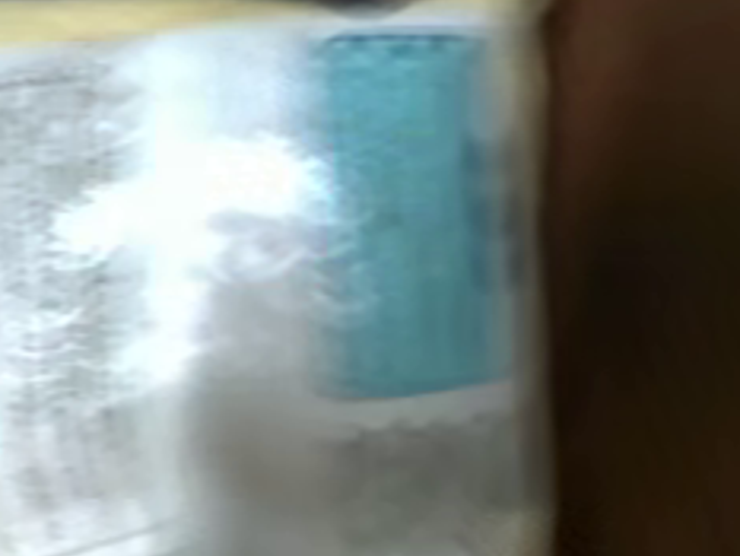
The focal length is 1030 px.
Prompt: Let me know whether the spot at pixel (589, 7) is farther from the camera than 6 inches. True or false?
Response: True

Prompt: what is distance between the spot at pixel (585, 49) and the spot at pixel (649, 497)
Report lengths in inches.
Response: 4.2 inches

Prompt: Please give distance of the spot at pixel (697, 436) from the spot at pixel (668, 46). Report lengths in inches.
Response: 3.7 inches

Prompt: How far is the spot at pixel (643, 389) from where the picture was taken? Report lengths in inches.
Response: 9.5 inches

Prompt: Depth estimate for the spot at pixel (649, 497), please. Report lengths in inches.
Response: 9.6 inches

